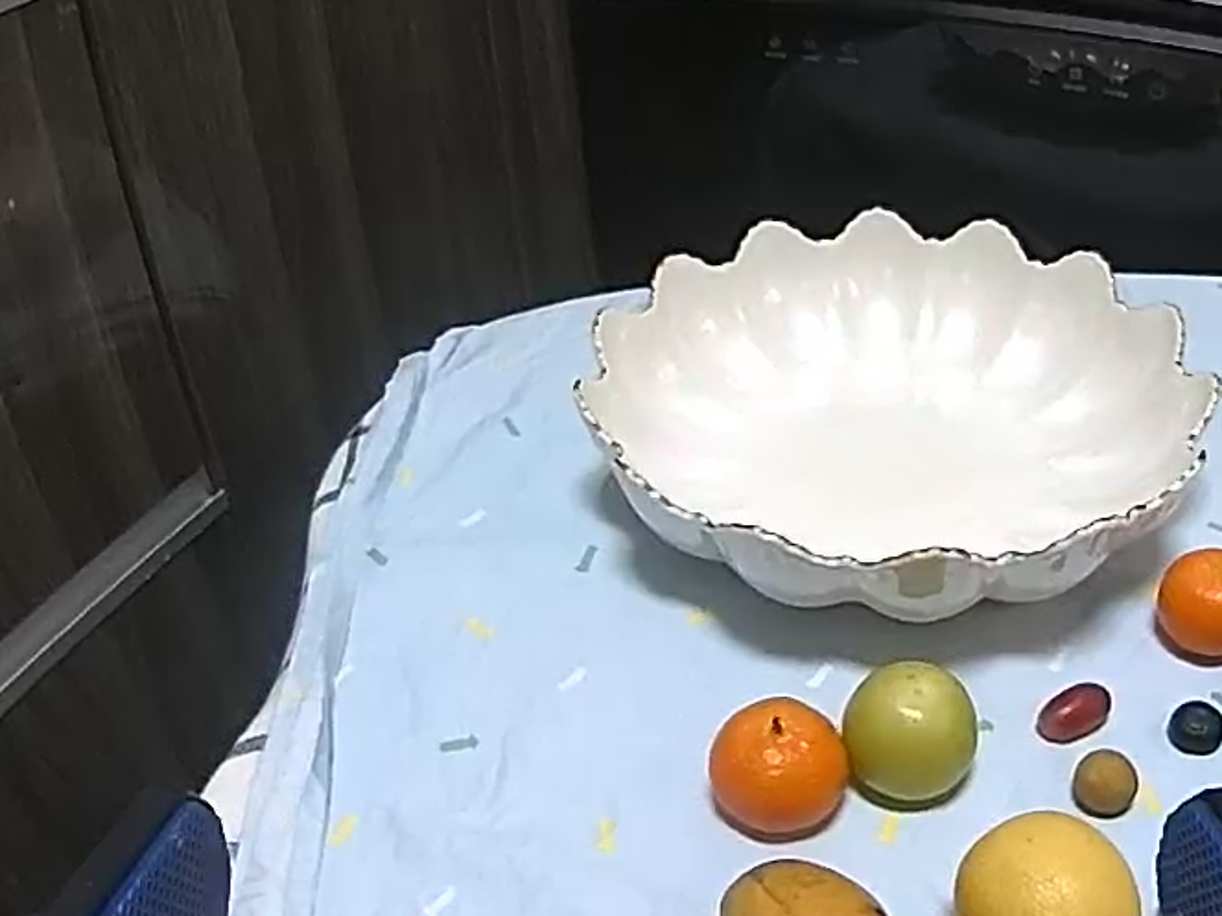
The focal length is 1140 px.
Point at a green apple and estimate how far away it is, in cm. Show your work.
Pixel: (911, 734)
Edge pixels: (909, 662), (909, 810)
Size in pixels = 810 − 662 = 148 px
Real size ≈ 5.1 cm
Depth = focal length × real size / size in pixels = 1140 × 5.1 / 148 = 39.3 cm
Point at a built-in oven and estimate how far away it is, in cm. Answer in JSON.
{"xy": [966, 107], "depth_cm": 73.2}
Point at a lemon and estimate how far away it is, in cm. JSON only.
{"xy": [1049, 913], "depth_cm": 28.8}
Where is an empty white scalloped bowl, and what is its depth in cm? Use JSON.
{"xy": [902, 421], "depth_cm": 55.9}
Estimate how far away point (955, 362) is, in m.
0.581
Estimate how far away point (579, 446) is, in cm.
55.9
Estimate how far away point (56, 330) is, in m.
0.534
